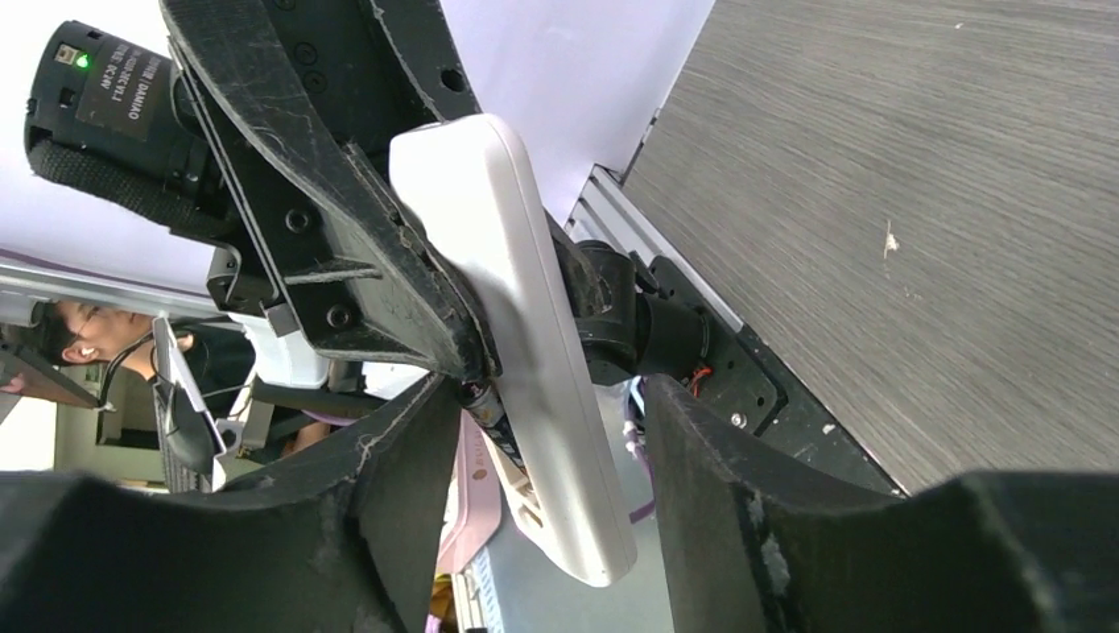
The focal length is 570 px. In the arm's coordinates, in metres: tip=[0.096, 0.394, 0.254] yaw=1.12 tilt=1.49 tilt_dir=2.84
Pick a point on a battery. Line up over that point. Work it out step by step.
Battery: at (484, 404)
Going straight down, the gripper lands at: (550, 382)
Offset right in the image ≈ -0.005 m
Offset up in the image ≈ -0.007 m
Image right, in the arm's axes = (cos(yaw), sin(yaw)) = (cos(1.12), sin(1.12)) = (0.436, 0.900)
Image up, in the arm's axes = (-sin(yaw), cos(yaw)) = (-0.900, 0.436)
Move = offset right * image right + offset up * image up = -0.005 * (0.436, 0.900) + (-0.007) * (-0.900, 0.436) = (0.004, -0.008) m
Target = tip + move = (0.096, 0.394) + (0.004, -0.008) = (0.100, 0.386) m
Length of the move = sqrt(0.004^2 + (-0.008)^2) = 0.009 m
Lined up to begin with (within 0.02 m)? 0.009 < 0.02, so yes
